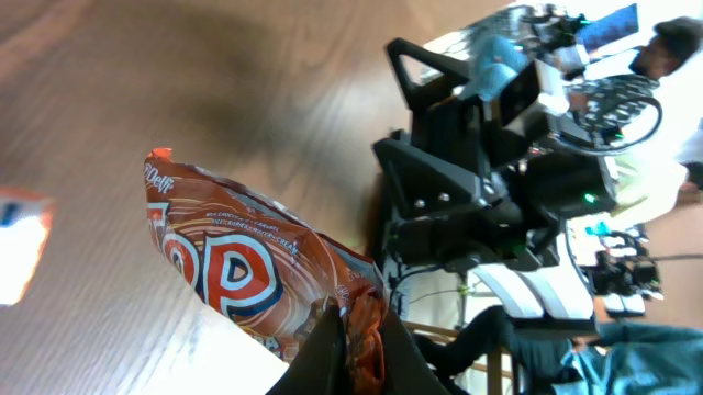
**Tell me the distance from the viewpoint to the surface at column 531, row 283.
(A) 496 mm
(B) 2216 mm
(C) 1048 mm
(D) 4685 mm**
(A)

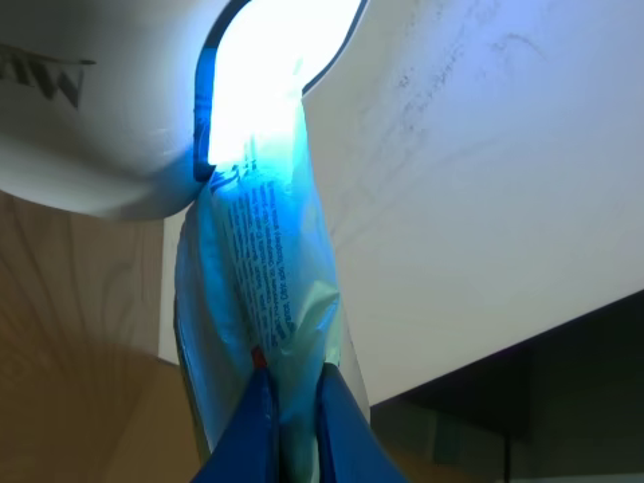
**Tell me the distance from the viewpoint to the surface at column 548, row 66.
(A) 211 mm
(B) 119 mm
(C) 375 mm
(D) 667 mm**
(A)

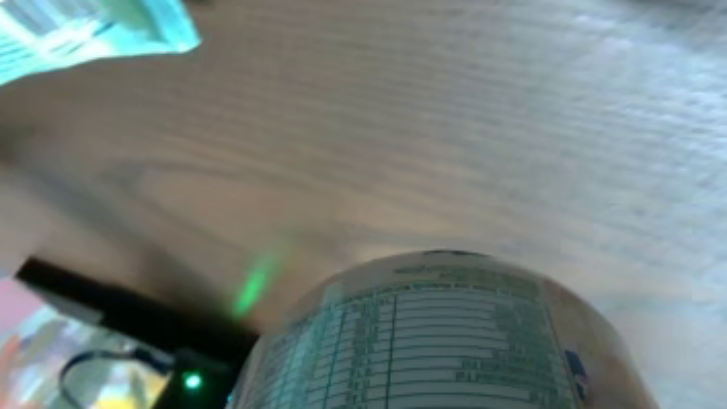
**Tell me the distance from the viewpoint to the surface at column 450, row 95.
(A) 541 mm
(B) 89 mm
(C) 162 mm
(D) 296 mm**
(C)

